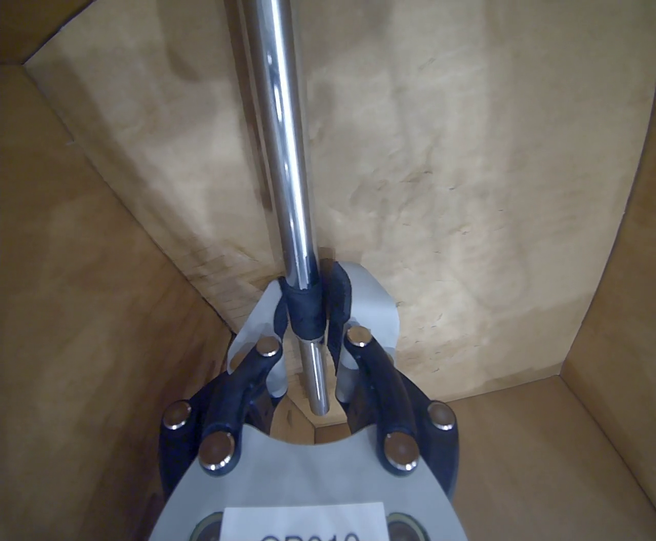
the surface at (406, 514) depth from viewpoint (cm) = 5
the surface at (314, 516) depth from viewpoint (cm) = 5
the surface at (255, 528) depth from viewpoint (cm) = 5
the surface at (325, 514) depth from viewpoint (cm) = 5
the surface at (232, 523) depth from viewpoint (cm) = 5
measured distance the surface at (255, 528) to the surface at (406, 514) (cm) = 3
